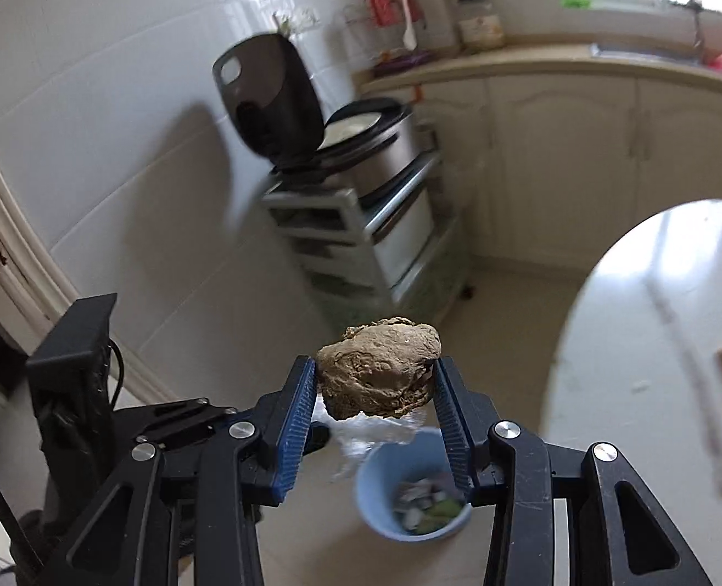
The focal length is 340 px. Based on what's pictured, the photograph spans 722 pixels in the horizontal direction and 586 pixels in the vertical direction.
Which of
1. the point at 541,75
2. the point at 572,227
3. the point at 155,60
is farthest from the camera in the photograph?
the point at 572,227

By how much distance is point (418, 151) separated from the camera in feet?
2.690

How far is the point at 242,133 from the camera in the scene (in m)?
0.652

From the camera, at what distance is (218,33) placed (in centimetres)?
61.3

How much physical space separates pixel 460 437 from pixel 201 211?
2.615 feet

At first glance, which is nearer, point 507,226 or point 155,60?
point 155,60

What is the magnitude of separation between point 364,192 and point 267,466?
0.690 metres

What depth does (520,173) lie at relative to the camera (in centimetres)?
92.0

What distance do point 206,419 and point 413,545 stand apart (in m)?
0.812

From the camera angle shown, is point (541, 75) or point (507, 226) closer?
point (541, 75)

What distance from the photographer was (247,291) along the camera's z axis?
0.876 meters

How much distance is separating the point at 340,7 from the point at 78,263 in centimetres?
111.4

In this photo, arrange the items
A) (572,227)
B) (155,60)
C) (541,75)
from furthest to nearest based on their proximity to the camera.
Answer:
(572,227) → (541,75) → (155,60)

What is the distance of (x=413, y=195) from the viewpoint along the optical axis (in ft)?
2.863

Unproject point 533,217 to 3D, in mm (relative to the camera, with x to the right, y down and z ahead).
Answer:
(572, -250, 1001)

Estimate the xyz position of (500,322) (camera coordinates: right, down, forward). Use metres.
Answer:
(0.500, 0.108, 1.145)

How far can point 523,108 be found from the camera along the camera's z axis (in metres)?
0.766

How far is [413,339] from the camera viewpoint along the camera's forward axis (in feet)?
0.387

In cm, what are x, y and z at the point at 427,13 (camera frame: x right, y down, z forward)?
(25.6, -110.0, 98.3)

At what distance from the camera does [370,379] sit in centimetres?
11.2

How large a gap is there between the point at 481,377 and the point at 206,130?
1.063m

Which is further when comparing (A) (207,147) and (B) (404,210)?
(B) (404,210)

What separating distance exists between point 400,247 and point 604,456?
2.741 feet
